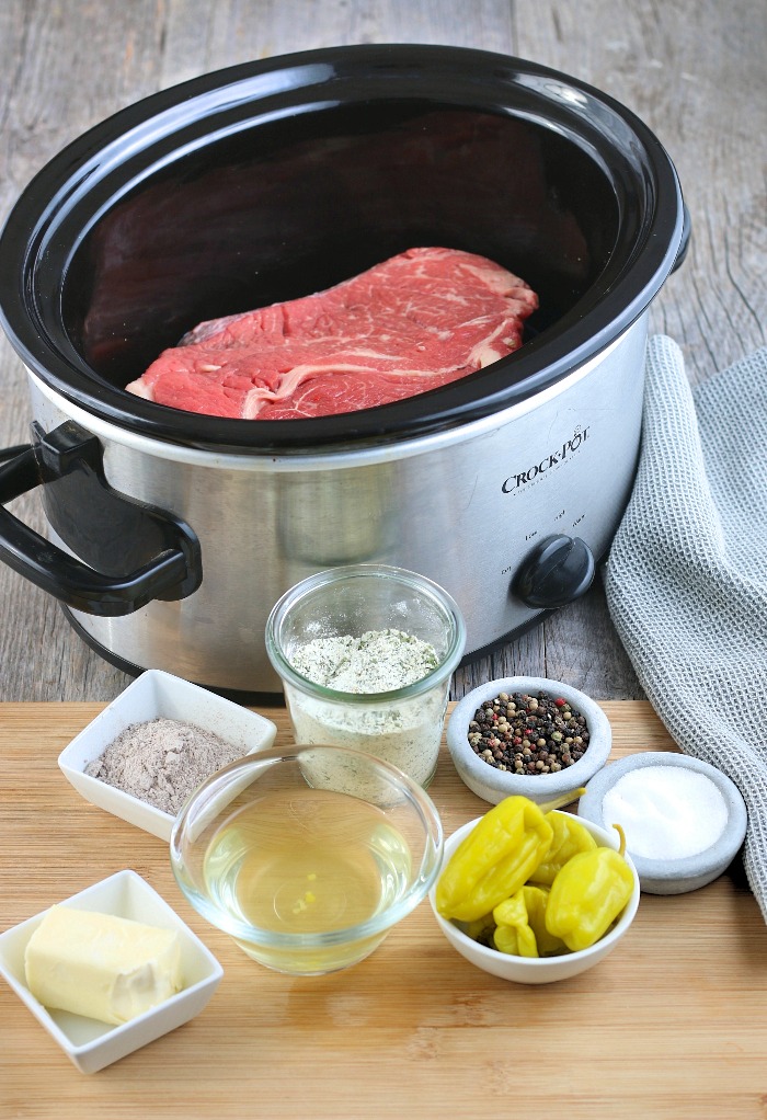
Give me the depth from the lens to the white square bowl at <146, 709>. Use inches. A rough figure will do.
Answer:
38
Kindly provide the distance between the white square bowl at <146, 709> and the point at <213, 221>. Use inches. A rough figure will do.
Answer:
12
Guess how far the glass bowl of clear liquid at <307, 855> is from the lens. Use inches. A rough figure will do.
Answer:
35
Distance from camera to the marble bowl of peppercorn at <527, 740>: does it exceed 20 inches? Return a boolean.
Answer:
true
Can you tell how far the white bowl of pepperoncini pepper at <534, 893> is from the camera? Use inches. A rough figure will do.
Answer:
34
